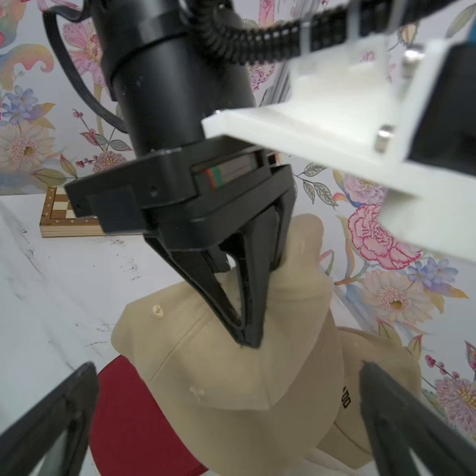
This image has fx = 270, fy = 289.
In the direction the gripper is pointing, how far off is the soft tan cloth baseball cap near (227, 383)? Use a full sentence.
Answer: Along the tool axis, the soft tan cloth baseball cap near (227, 383) sits beyond the tool tip by 3.6 cm.
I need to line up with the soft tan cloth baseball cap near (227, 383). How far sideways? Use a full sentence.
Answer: The left-right offset of the soft tan cloth baseball cap near (227, 383) with respect to the end effector is 0.1 cm to the left.
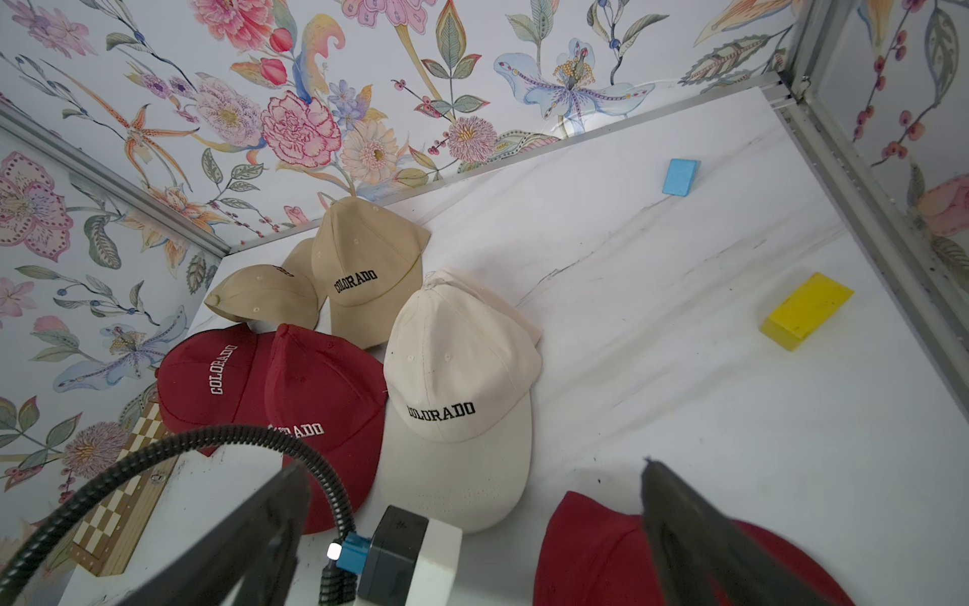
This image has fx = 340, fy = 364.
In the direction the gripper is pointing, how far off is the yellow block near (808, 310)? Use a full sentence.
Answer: Along the tool axis, the yellow block near (808, 310) sits beyond the tool tip by 19.5 cm.
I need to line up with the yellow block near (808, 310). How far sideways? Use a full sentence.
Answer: The left-right offset of the yellow block near (808, 310) with respect to the end effector is 28.8 cm to the right.
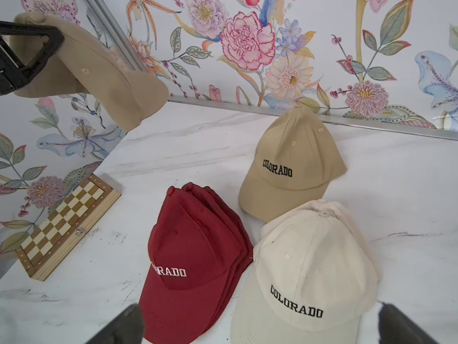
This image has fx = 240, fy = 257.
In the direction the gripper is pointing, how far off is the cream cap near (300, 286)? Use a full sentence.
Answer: Along the tool axis, the cream cap near (300, 286) sits beyond the tool tip by 16.2 cm.
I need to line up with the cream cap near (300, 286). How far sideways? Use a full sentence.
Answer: The left-right offset of the cream cap near (300, 286) with respect to the end effector is 5.1 cm to the right.
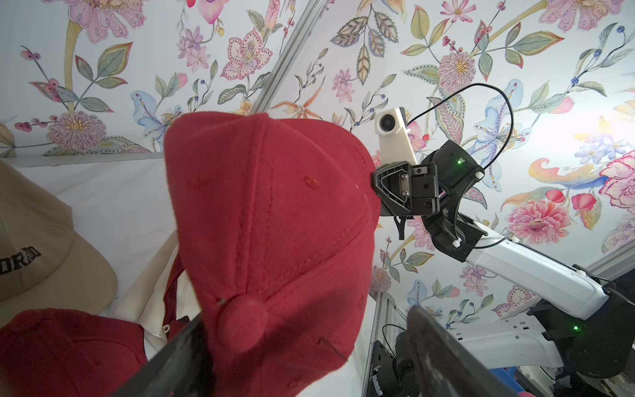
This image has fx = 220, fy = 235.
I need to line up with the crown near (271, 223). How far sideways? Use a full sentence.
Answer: The left-right offset of the crown near (271, 223) with respect to the end effector is 1.5 cm to the left.
